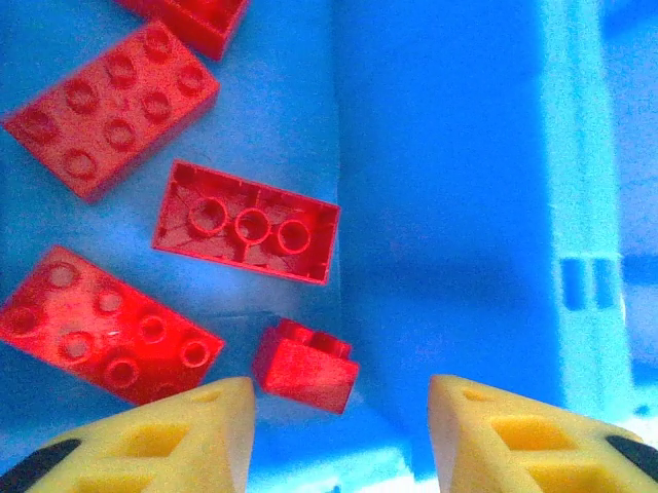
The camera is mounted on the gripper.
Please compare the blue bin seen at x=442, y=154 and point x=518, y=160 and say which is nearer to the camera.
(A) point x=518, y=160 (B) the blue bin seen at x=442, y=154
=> A
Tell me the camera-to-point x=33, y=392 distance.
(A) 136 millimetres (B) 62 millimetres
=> A
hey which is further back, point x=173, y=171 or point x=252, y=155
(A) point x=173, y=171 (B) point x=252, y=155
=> B
